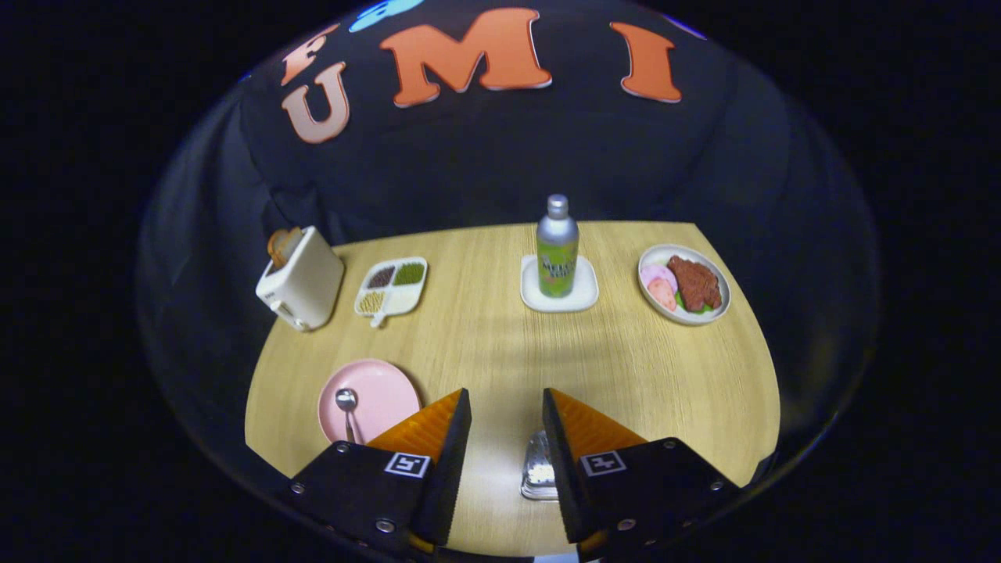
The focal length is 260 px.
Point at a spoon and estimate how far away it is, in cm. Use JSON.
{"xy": [346, 399], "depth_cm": 32.6}
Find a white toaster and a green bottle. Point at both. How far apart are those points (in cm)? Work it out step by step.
White toaster: at (297, 290), depth ≈ 38.0 cm
Green bottle: at (557, 233), depth ≈ 32.5 cm
Gap in the image plane ≈ 48.9 cm
Depth gap = 38.0 - 32.5 = 5.5 cm
Total distance = √(gap in the image plane² + depth gap²) = √(48.9² + 5.5²) = 49.2 cm
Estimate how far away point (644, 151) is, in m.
0.452
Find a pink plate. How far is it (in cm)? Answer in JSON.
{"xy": [377, 380], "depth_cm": 35.8}
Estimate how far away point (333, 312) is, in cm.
49.3
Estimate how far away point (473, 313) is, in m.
0.443
